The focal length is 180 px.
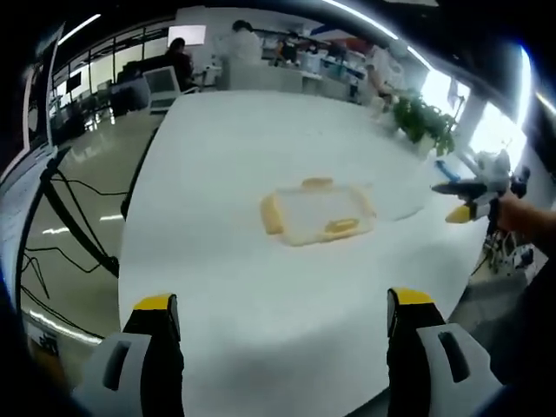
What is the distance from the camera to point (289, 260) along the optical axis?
239mm

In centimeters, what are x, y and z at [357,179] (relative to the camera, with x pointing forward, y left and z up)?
(40.2, -17.2, 6.8)

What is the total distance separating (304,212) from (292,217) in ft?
0.083

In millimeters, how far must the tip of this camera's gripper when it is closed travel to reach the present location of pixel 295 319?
100

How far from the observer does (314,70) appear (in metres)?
3.507

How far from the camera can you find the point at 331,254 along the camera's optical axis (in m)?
0.255

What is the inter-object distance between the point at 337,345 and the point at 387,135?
88.2 cm

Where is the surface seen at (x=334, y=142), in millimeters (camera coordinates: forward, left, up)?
(523, -154, 204)

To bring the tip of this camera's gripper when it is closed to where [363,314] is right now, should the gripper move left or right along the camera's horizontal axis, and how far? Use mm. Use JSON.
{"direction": "right", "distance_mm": 108}

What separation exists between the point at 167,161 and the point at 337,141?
1.579 feet

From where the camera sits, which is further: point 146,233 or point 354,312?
point 146,233

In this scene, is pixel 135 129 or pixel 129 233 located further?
pixel 135 129

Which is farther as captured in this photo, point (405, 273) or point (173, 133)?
point (173, 133)

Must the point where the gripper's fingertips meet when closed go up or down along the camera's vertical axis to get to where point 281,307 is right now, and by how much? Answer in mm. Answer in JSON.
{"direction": "down", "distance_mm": 66}

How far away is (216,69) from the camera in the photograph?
1907 millimetres

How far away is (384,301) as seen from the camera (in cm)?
21.1

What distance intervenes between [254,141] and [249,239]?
28.5cm

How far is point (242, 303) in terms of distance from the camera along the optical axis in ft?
0.620

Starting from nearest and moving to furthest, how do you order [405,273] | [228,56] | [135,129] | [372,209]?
[405,273] → [372,209] → [228,56] → [135,129]

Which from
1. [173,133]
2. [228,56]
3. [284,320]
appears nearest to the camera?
[284,320]

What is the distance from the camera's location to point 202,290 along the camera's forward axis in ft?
0.620

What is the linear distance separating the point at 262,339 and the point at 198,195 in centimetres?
23.8

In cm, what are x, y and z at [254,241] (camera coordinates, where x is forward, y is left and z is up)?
(25.0, 4.1, -4.5)

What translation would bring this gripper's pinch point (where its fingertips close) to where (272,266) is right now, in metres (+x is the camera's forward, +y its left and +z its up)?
(0.105, 0.012, -0.024)

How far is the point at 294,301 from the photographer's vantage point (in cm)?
20.1

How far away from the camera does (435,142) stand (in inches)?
23.71

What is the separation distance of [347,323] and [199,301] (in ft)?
0.593
